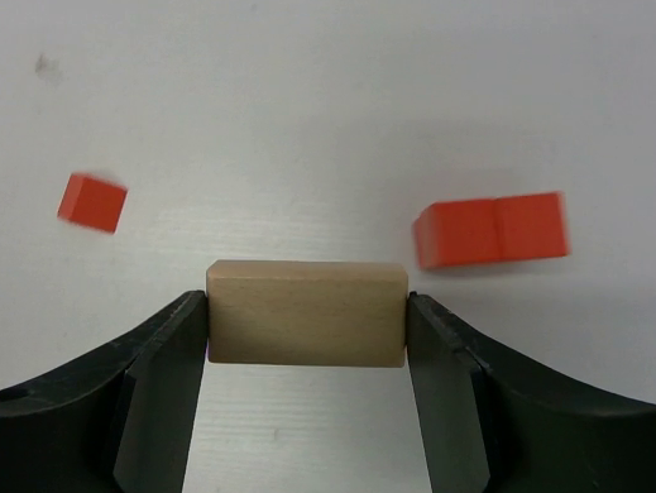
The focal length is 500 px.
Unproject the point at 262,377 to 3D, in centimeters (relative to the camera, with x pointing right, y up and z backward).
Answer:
(-3.9, -7.7, -29.5)

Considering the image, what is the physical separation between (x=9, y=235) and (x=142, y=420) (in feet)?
0.887

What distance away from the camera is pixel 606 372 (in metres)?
0.292

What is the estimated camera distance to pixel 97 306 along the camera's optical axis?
0.979 feet

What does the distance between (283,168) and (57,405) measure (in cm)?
24.7

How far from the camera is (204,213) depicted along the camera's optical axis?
0.301 meters

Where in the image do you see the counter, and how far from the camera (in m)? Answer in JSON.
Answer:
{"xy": [286, 36], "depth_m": 0.307}

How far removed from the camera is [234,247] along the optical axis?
0.299 metres

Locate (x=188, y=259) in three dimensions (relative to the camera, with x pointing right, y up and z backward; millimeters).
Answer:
(-84, -8, -299)

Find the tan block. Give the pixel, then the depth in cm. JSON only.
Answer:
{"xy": [306, 329], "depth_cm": 14.4}

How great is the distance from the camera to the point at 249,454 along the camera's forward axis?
29.2cm

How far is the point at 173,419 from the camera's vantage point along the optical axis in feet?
0.366

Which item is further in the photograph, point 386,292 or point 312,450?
point 312,450

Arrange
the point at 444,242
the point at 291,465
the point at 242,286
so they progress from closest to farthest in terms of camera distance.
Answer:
the point at 242,286, the point at 444,242, the point at 291,465

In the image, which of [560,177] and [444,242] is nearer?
[444,242]

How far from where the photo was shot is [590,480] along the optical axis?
0.056 metres

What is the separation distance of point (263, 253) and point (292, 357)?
15.8 centimetres

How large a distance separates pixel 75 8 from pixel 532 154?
304mm

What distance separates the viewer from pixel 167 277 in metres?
0.299
